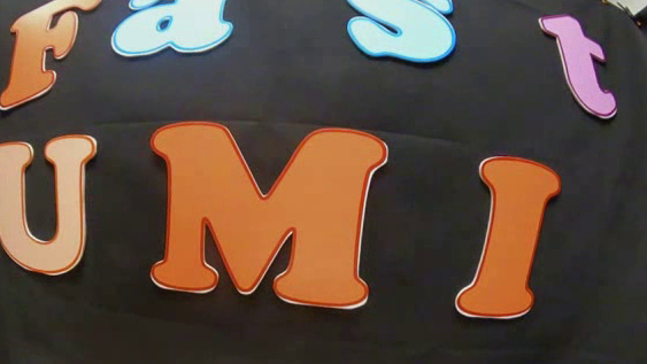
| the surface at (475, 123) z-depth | 53.6 cm |
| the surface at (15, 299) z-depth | 53.3 cm |
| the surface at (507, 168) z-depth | 53.5 cm |
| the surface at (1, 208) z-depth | 53.2 cm |
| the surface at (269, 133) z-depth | 53.1 cm |
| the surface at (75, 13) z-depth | 55.1 cm |
